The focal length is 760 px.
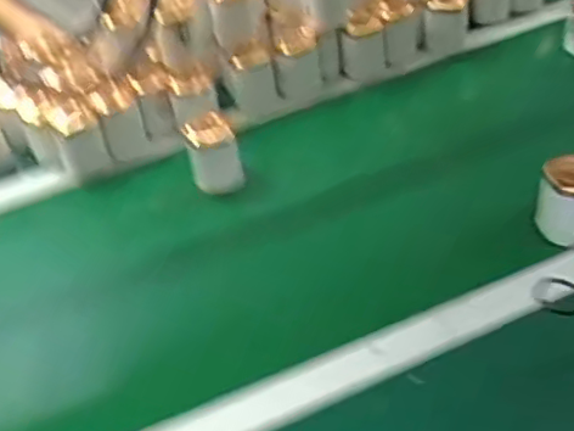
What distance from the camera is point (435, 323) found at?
688mm

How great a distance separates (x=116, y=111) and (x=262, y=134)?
0.604 ft

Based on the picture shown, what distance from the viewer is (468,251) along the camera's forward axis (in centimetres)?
80.9

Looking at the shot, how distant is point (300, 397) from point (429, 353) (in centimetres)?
12.3

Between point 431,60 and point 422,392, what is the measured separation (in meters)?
0.587

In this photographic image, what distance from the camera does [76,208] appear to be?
0.862m

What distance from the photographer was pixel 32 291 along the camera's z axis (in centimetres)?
77.6

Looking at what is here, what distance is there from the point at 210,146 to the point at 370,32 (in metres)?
0.294

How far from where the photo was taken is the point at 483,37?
1097 millimetres

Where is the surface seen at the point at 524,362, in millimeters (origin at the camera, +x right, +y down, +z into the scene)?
(198, 122, 629)

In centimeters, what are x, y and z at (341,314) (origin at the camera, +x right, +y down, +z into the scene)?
(5.6, 10.2, 77.7)

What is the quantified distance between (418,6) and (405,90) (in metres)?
0.130

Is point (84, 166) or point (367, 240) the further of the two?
point (84, 166)

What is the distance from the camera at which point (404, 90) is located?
3.320 feet

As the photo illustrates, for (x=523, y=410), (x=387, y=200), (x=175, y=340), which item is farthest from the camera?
(x=387, y=200)

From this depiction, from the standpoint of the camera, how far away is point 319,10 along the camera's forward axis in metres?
1.014

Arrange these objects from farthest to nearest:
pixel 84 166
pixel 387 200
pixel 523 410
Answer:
pixel 84 166 → pixel 387 200 → pixel 523 410

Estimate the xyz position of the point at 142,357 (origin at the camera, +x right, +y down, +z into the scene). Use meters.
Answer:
(-0.145, 0.142, 0.761)

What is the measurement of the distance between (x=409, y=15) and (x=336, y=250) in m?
0.423

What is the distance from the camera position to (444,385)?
63.0 centimetres

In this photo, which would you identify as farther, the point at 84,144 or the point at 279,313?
the point at 84,144

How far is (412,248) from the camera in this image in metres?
0.802

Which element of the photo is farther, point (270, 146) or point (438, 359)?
point (270, 146)
